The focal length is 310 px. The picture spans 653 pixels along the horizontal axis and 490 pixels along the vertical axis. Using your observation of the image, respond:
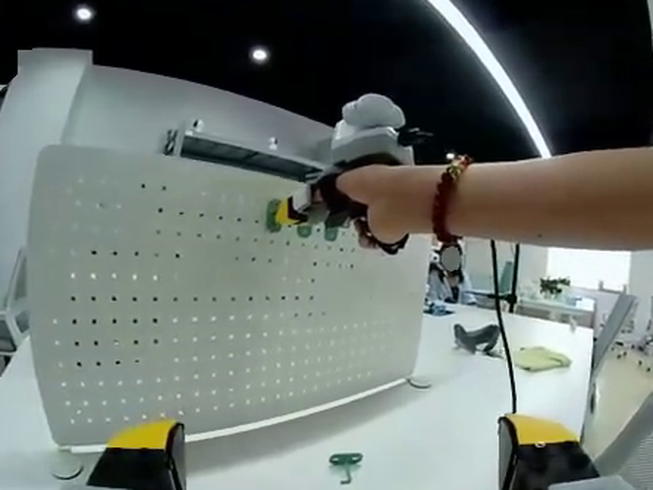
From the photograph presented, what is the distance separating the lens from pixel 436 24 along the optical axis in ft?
6.779

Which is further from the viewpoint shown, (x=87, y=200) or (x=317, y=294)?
(x=317, y=294)

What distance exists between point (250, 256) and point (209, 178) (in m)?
0.115

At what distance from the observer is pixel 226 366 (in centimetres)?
38.1

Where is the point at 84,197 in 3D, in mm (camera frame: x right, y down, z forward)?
(-266, -61, 263)

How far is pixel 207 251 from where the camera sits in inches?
14.34

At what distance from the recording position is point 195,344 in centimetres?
35.4

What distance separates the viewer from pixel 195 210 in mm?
352

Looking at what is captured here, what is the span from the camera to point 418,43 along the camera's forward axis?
236.9cm

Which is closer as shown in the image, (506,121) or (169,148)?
(169,148)

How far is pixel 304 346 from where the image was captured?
0.464 m

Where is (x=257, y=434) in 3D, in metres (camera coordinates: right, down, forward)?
(-0.105, 0.276, 0.387)

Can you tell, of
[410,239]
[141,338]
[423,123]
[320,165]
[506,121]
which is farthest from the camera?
[423,123]

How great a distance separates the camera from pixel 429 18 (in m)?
2.014

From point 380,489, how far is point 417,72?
347.3 centimetres

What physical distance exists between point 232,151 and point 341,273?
2235 millimetres

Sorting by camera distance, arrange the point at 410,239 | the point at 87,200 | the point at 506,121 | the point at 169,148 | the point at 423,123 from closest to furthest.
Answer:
the point at 87,200 → the point at 410,239 → the point at 169,148 → the point at 506,121 → the point at 423,123

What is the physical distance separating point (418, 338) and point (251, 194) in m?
0.497

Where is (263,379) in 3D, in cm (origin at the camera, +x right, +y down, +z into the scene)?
(-9.4, 19.4, 41.8)

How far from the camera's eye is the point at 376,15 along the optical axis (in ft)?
6.845

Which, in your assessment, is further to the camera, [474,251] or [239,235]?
[474,251]

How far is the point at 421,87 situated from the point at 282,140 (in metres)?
1.696

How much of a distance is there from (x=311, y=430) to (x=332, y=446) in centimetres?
5.2
